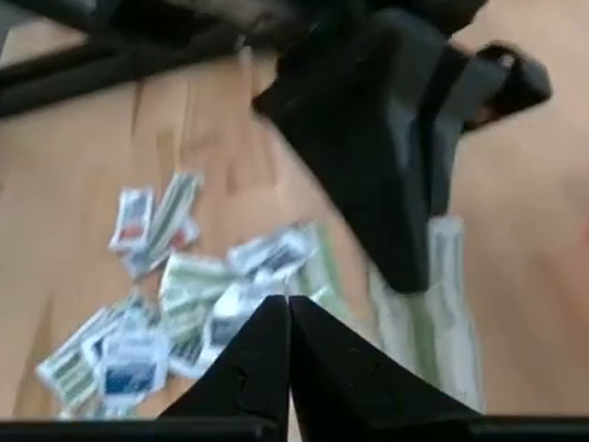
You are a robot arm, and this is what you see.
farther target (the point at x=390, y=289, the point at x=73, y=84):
The point at x=73, y=84
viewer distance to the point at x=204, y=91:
47 cm
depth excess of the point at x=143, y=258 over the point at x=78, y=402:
6 cm
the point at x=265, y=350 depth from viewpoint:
8 cm
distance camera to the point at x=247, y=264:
34 cm
